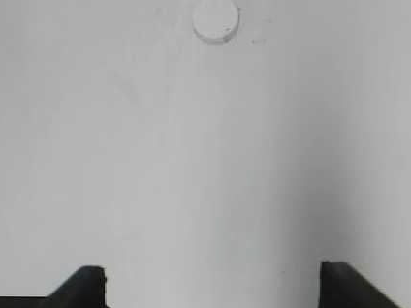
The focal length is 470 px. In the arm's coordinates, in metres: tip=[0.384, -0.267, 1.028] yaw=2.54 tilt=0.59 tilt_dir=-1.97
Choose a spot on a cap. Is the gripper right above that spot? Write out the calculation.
Cap: pixel (216, 18)
Where the gripper would land: (249, 280)
Gap right in the picture: about -0.024 m
Gap up in the picture: about 0.215 m
Picture right, in the arm's axes = (cos(yaw), sin(yaw)) = (cos(2.54), sin(2.54)) = (-0.824, 0.566)
Picture up, in the arm's axes = (-sin(yaw), cos(yaw)) = (-0.566, -0.824)
Move = gap right * picture right + gap up * picture up = -0.024 * (-0.824, 0.566) + 0.215 * (-0.566, -0.824) = (-0.102, -0.191) m
Goal = tip + move = (0.384, -0.267) + (-0.102, -0.191) = (0.282, -0.458) m
Length of the move = sqrt((-0.102)^2 + (-0.191)^2) = 0.217 m
Lined up (within 0.02 m)? 0.217 >= 0.02, so no
